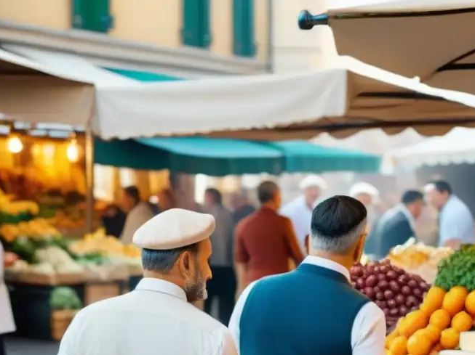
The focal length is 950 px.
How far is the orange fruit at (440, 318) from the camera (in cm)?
534.4
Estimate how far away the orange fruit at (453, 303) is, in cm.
543.4
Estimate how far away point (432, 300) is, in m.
5.531
